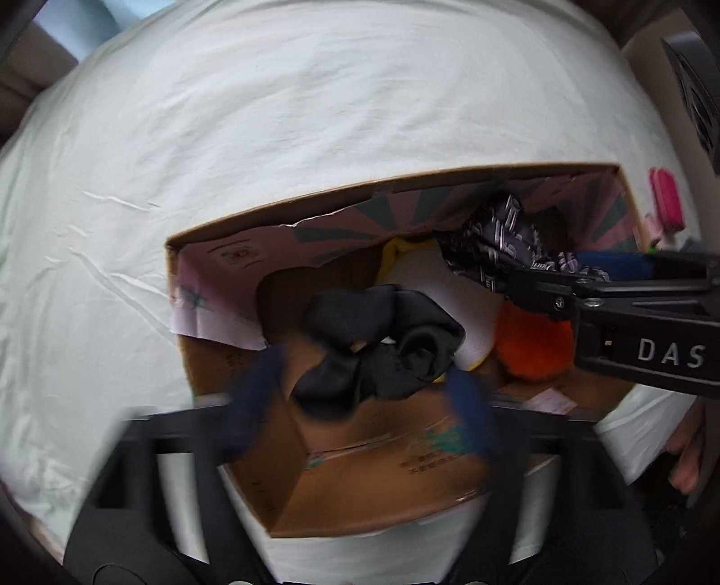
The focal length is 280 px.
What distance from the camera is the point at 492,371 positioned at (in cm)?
19.4

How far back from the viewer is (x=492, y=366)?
194 millimetres

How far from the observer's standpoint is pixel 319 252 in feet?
0.546

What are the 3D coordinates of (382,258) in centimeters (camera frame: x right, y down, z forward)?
(1.6, -1.6, 19.3)

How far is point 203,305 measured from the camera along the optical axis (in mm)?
126

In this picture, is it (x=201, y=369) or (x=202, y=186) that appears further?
(x=202, y=186)

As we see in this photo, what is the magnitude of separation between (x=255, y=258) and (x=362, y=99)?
0.181 metres

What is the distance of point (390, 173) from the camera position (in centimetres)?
21.2

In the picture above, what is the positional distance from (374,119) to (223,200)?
148 mm

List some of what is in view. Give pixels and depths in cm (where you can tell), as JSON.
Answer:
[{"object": "pink case", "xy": [666, 198]}, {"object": "orange pompom", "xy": [531, 347], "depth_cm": 16.9}, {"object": "black patterned cloth", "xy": [495, 239], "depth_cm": 13.0}, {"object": "open cardboard box", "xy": [405, 185], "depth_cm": 11.9}]

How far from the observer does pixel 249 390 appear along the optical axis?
0.280 ft

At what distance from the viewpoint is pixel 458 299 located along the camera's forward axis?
0.191 meters

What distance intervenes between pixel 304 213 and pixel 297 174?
0.106 meters

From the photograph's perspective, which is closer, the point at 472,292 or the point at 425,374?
the point at 425,374

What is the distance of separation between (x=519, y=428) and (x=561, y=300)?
0.062 meters

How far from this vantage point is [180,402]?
0.185 metres

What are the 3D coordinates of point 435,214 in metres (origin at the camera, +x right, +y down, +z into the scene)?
(0.045, -0.038, 0.156)

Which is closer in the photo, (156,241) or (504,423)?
(504,423)
